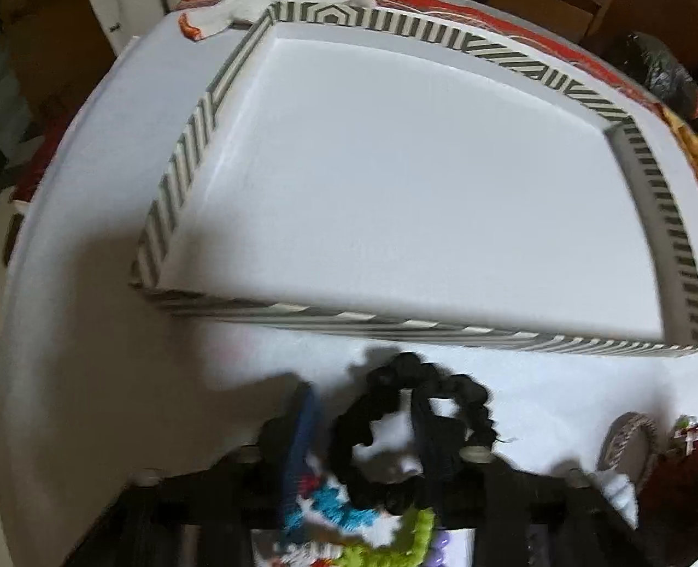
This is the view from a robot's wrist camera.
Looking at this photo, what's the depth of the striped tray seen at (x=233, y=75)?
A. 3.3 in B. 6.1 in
B. 6.1 in

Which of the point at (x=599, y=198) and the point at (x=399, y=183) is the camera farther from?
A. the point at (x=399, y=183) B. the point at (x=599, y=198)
B. the point at (x=599, y=198)

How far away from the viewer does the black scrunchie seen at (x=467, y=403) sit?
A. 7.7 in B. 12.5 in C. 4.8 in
C. 4.8 in

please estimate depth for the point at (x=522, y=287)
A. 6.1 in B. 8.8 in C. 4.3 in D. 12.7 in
A. 6.1 in

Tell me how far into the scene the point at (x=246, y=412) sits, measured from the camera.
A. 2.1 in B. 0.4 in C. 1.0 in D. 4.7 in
D. 4.7 in

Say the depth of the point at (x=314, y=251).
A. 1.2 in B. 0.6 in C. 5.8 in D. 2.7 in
C. 5.8 in

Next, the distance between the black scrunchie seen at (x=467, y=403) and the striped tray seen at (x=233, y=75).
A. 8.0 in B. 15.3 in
A. 8.0 in

